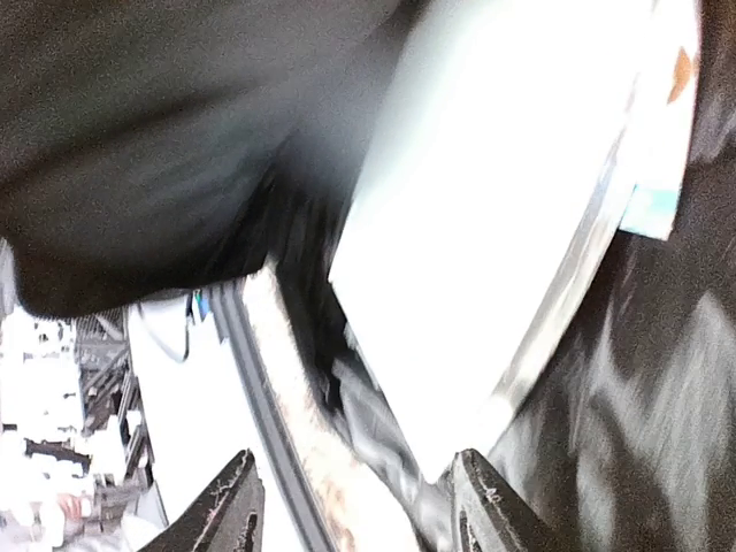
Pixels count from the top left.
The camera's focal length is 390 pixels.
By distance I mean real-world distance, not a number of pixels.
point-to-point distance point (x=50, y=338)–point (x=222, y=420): 351.8 cm
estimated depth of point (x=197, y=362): 48.4 cm
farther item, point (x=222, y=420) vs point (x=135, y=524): Point (x=135, y=524)
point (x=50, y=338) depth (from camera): 275.7 cm
